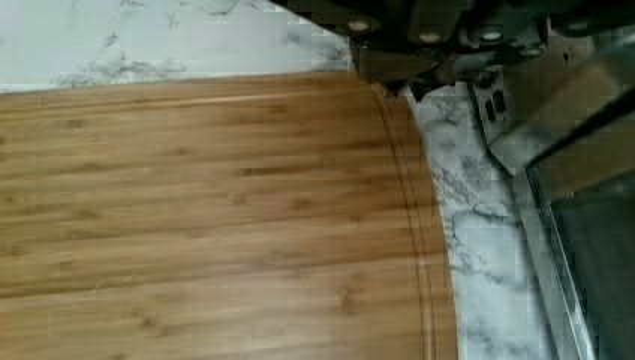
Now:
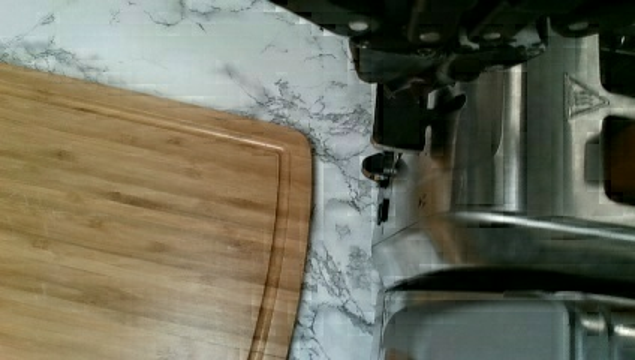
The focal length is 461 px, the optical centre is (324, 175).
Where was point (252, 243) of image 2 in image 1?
[381, 176]
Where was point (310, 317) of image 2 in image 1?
[449, 227]
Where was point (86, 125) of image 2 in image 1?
[193, 118]
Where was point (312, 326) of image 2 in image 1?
[454, 234]
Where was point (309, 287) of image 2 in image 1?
[438, 203]
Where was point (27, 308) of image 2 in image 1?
[207, 293]
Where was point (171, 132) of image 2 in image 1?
[271, 103]
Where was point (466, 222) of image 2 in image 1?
[628, 51]
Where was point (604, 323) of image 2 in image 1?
out of view
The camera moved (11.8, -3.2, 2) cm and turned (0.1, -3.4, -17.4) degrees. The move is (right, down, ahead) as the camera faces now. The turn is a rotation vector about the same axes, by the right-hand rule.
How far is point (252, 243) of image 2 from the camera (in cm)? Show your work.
In image 1: (381, 176)
Lens distortion: small
With the camera's turn undone = (381, 176) rotated by (-0.1, 3.4, 17.4) degrees = (406, 198)
Shift in x = 406 - 252 = 154 px
Pixels from centre = 406 - 324 = 82 px
Depth = (focal length × move right - pixels from centre × move ahead) / shift = (461 × 11.8 - 82 × 2) / 154 = (5439.8 - 164) / 154 = 5275.8 / 154 = 34.3 cm
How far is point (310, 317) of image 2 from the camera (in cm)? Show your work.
In image 1: (449, 227)
Lens distortion: small
With the camera's turn undone = (449, 227) rotated by (-0.1, 3.4, 17.4) degrees = (457, 268)
Shift in x = 457 - 310 = 147 px
Pixels from centre = 457 - 324 = 133 px
Depth = (focal length × move right - pixels from centre × move ahead) / shift = (461 × 11.8 - 133 × 2) / 147 = (5439.8 - 266) / 147 = 5173.8 / 147 = 35.2 cm
